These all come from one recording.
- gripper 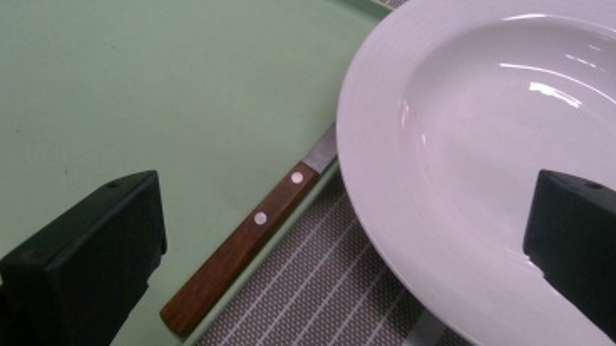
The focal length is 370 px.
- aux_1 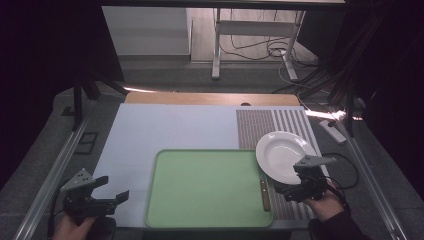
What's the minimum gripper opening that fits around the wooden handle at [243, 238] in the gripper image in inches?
0.6

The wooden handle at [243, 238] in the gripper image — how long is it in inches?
3.9

